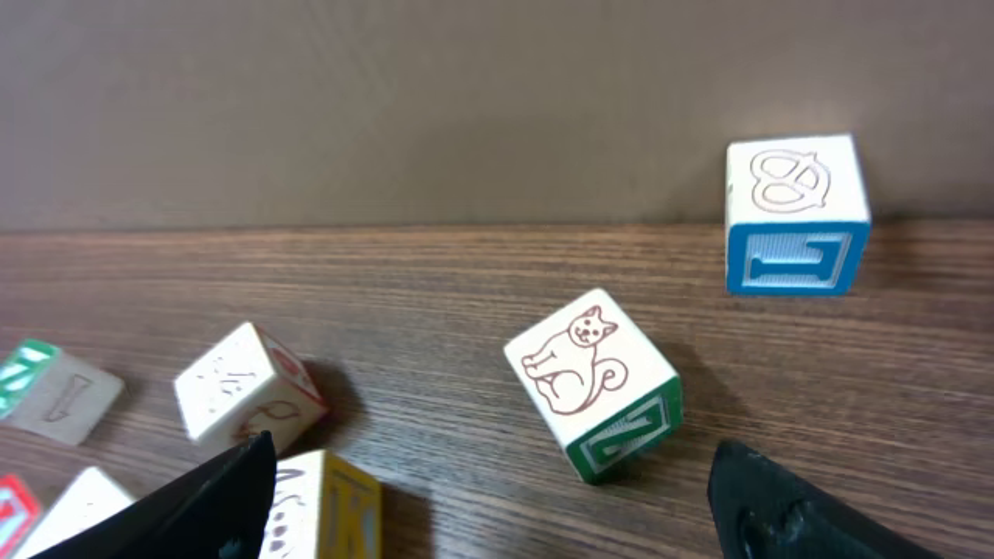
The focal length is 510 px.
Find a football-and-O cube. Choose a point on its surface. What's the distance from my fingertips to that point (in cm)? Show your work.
Where the fingertips would meet: pixel (490, 463), depth ≈ 9.5 cm
Football-and-O cube: pixel (246, 393), depth ≈ 14.7 cm
Forward = object depth - fingertip depth = 14.7 - 9.5 = 5.2 cm
Right of the fingertips ≈ -7.2 cm
Down from the fingertips ≈ -0.1 cm
Distance = √(forward² + right² + down²) = √(5.2² + (-7.2)² + (-0.1)²) = 8.9 cm
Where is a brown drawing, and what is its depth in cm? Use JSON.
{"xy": [570, 378], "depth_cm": 11.5}
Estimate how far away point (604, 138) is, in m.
0.155
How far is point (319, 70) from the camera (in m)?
0.164
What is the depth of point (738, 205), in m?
0.127
